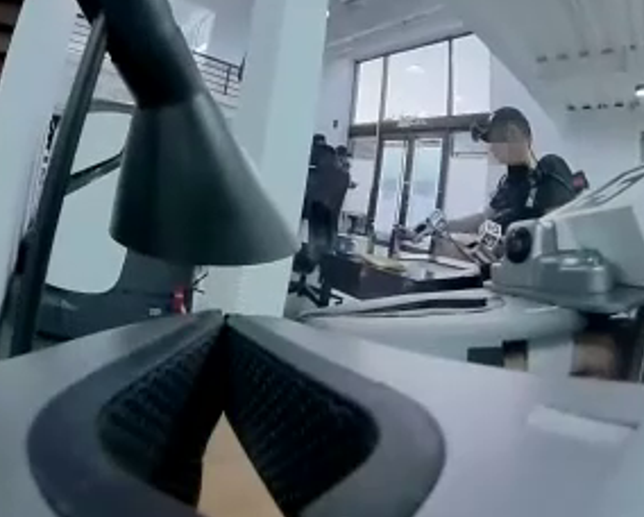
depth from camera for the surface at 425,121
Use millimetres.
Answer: about 7072 millimetres
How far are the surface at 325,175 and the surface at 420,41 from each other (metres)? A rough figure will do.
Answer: about 6.64 metres
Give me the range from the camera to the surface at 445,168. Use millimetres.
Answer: about 6945 millimetres
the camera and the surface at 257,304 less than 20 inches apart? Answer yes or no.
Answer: no
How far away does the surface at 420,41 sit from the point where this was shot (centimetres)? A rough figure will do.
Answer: about 683 centimetres
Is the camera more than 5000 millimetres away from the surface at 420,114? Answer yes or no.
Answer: yes
